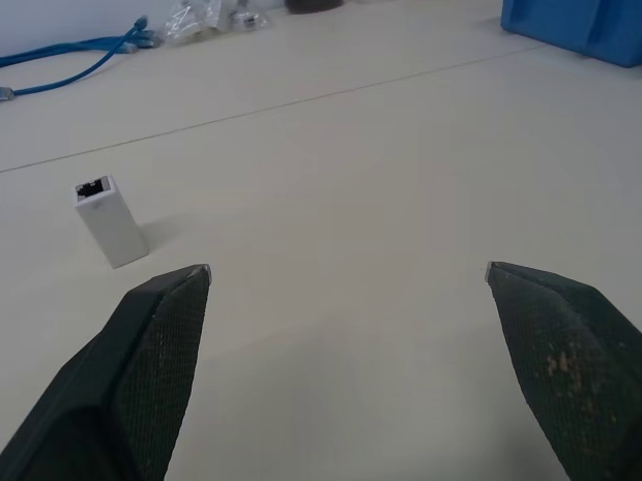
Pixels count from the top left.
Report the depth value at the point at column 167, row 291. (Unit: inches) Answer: 3.0in
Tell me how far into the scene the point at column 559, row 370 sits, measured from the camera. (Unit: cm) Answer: 7.2cm
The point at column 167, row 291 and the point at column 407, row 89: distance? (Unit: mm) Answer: 276mm
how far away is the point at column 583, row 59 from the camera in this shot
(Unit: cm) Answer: 31.3cm
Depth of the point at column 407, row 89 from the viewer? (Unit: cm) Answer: 30.5cm
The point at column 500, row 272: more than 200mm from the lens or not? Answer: no
